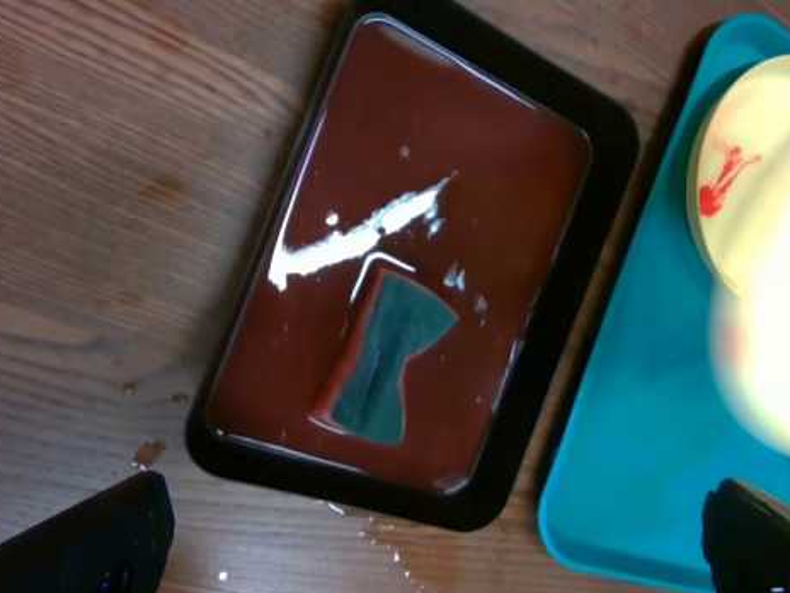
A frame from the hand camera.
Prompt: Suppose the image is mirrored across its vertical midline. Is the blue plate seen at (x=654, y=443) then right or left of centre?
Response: left

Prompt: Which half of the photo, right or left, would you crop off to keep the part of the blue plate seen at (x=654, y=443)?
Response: left

